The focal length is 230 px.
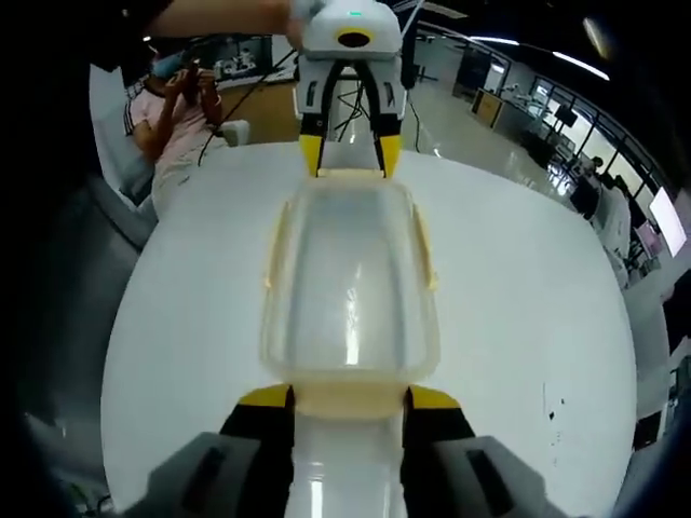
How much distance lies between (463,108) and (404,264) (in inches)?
222.78

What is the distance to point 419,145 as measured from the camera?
2.003 metres

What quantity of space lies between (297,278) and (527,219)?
45.9 centimetres

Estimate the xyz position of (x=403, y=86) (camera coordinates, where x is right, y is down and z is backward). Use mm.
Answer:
(52, -177, -150)

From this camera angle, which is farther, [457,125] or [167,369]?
[457,125]

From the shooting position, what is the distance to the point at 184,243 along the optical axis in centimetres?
25.3

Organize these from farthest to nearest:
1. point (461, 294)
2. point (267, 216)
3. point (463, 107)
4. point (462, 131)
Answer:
point (463, 107) > point (462, 131) > point (267, 216) > point (461, 294)

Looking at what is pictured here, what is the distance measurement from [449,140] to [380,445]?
9.909 ft

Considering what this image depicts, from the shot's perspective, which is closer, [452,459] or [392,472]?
[452,459]

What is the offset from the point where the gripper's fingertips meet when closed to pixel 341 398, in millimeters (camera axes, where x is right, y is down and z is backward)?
(-14, 10, 17)

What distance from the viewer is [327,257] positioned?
22.5 centimetres

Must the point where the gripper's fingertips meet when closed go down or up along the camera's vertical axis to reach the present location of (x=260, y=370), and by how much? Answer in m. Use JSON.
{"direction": "down", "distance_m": 0.029}

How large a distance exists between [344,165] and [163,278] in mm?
334

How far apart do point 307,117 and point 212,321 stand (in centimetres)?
22.4

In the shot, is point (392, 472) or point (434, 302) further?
point (434, 302)

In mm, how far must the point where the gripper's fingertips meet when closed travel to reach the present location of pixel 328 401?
30

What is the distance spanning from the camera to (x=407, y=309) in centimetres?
20.6

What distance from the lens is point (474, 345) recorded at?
0.214 meters

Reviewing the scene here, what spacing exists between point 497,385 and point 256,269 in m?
0.300

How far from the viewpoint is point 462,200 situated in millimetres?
345

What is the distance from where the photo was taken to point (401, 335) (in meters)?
0.192

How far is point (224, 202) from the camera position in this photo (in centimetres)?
29.6

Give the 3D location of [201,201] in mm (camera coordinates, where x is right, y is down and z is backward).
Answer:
(-235, -124, -298)

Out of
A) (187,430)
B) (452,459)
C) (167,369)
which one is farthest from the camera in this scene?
(167,369)

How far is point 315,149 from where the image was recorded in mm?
188

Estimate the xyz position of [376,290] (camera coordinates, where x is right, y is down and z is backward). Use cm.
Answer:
(2.7, 1.2, -21.1)

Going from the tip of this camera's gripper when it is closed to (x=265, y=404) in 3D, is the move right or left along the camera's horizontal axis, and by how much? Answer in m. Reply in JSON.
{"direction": "left", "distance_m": 0.047}
